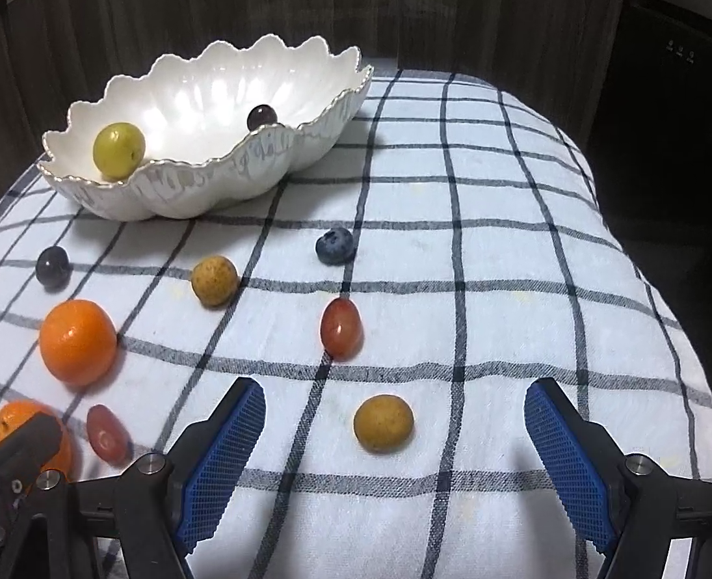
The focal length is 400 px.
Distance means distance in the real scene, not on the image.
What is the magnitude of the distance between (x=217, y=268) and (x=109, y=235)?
0.424 ft

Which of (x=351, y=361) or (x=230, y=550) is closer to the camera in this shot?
(x=230, y=550)

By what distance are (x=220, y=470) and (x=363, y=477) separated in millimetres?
74

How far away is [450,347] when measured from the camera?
0.182 m

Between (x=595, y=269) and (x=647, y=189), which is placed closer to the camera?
(x=595, y=269)

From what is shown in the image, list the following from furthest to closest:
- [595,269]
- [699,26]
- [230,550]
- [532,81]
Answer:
[532,81] > [699,26] > [595,269] > [230,550]

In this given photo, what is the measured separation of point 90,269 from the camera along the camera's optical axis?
23.4cm

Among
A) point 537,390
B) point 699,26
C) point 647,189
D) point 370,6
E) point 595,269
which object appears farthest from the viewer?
point 370,6

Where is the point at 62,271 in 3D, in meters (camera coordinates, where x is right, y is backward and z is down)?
(-0.202, -0.220, -0.009)

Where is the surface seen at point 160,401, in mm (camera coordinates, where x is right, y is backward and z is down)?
(-94, -169, 53)

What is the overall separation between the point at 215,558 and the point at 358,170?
0.874 ft

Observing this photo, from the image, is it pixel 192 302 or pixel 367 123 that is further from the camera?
pixel 367 123

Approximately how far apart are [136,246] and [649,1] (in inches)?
29.37

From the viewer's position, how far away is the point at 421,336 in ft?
0.617

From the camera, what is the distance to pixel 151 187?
0.197 metres

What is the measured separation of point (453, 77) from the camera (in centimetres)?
42.2

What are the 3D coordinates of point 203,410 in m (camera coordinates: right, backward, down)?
(-0.069, -0.166, 0.055)

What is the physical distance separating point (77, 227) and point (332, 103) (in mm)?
225

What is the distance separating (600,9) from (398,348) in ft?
2.460

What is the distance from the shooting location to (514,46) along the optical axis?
0.593 metres

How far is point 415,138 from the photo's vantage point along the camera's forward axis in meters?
0.327

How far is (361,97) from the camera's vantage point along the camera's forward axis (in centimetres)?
27.2

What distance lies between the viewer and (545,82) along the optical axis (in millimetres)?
636
